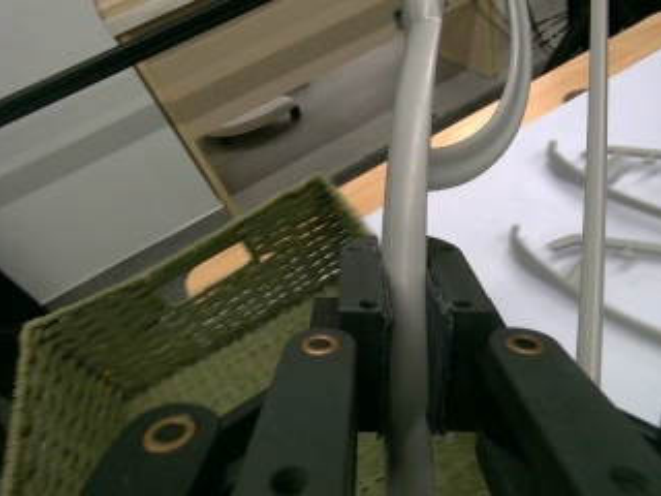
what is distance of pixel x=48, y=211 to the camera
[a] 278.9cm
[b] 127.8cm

b

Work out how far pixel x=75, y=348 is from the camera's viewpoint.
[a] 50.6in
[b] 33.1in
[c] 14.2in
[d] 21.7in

c

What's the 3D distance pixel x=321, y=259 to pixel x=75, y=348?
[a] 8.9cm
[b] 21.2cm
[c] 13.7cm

b

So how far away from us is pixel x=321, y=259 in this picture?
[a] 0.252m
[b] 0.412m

b

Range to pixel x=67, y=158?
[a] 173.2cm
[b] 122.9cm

b

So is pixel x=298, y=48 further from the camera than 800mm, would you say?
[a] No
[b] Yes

b

